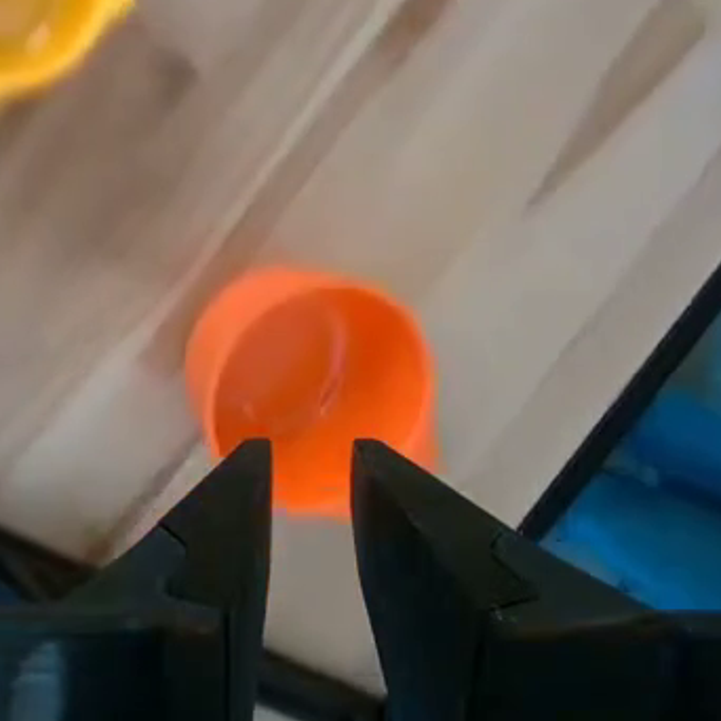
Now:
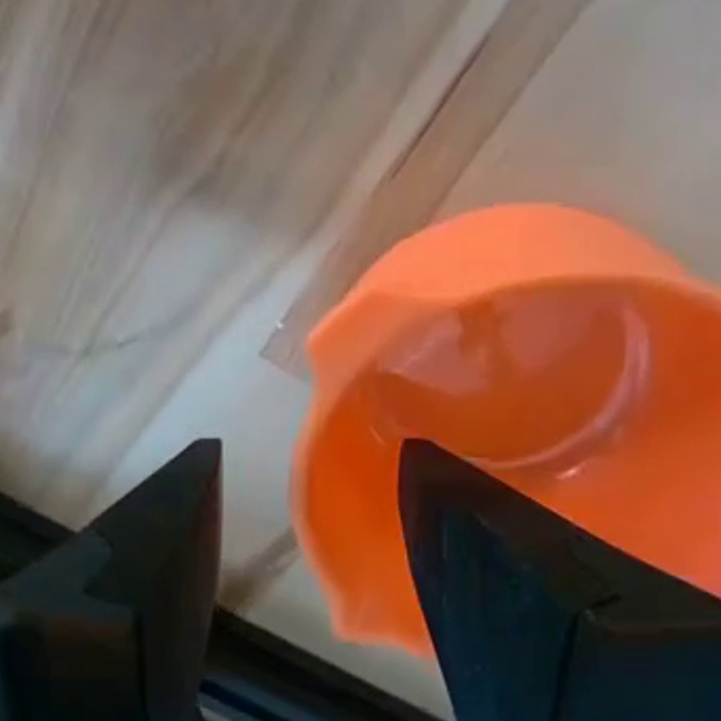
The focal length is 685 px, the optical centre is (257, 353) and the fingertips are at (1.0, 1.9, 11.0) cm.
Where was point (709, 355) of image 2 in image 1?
[373, 331]
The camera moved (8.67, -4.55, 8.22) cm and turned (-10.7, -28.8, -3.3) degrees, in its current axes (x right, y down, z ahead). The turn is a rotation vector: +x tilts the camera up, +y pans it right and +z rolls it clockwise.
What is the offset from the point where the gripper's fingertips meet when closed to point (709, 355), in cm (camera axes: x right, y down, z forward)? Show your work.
Same point in image 1: (373, 331)
Lens distortion: small
Corrected for the turn = (373, 331) rotated by (10.7, 28.8, 3.3) degrees = (817, 195)
Parallax in y = 195 − 355 = -160 px
Pixels from centre = 195 − 353 = -158 px
Depth = (focal length × move down − pixels from centre × move ahead) ÷ parallax = (685 × (-4.55) − (-158) × 8.22) ÷ (-160) = (-3116.75 − (-1298.76)) ÷ (-160) = -1817.99 ÷ (-160) = 11.4 cm
Right of the camera = (x − centre x) × depth ÷ focal length = (709 − 257) × 11.4 ÷ 685 = 7.5 cm
Down from the camera = (y − centre y) × depth ÷ focal length = (355 − 353) × 11.4 ÷ 685 = 0.0 cm
From the fingertips = (right, down, depth) − fingertips = (7.5, 0.0, 11.4) − (1.0, 1.9, 11.0) = (6.5, -1.9, 0.4) cm
If I closed now, would that point be between the fingertips? no
